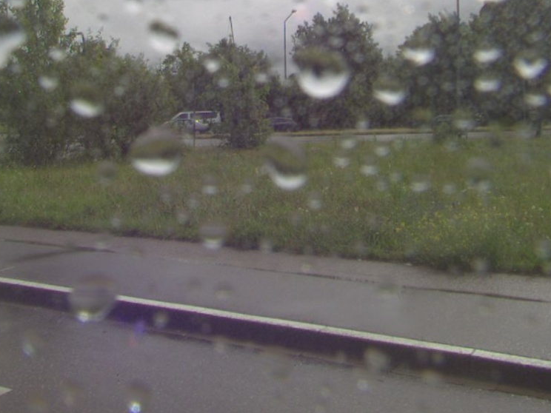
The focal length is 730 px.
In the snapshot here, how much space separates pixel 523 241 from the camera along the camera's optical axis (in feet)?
23.4

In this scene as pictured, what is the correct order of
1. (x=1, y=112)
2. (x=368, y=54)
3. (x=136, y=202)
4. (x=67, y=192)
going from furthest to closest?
(x=368, y=54)
(x=1, y=112)
(x=67, y=192)
(x=136, y=202)

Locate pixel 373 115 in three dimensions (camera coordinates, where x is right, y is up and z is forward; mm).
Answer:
(9733, 8734, 73044)

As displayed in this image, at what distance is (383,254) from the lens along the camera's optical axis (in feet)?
23.8

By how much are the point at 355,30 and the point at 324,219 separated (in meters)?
56.7

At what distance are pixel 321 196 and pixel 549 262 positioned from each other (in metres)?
4.27

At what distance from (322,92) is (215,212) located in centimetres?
6457

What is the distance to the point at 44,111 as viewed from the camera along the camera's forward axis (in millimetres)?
19201

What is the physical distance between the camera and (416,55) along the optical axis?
6849 cm

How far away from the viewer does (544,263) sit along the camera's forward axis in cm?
665

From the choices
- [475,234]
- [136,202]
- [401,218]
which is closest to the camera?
[475,234]

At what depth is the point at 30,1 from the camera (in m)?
20.0

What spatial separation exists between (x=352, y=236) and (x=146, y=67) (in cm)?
1478

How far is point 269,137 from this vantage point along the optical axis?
2749 cm

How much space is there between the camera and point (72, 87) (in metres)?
19.8

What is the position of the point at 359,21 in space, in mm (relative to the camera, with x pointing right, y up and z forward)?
(7251, 15376, 62398)

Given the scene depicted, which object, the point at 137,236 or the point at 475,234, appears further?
the point at 137,236

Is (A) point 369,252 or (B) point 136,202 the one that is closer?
(A) point 369,252

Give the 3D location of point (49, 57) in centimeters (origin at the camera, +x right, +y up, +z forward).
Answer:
(-642, 406, 1993)

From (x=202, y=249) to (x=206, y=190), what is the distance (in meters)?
3.90

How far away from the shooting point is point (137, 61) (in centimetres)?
2240

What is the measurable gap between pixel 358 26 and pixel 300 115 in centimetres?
1124

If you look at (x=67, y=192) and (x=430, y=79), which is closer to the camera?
(x=67, y=192)
